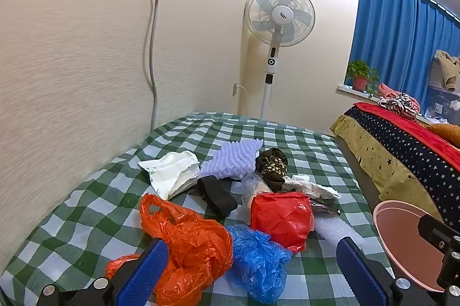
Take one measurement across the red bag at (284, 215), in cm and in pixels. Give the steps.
Actual size ≈ 7.9 cm
Edges: (254, 198), (311, 230)
Apparent size = √((311 − 254)² + (230 − 198)²) = 65 px
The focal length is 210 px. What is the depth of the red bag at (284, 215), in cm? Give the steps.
Depth = focal length × actual size ÷ apparent size = 210 × 7.9 ÷ 65 = 25.5 cm
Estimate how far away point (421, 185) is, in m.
0.445
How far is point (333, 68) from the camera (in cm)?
142.1
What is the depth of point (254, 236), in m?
0.220
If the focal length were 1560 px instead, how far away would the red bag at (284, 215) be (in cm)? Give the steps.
Depth = focal length × actual size ÷ apparent size = 1560 × 7.9 ÷ 65 = 189.6 cm
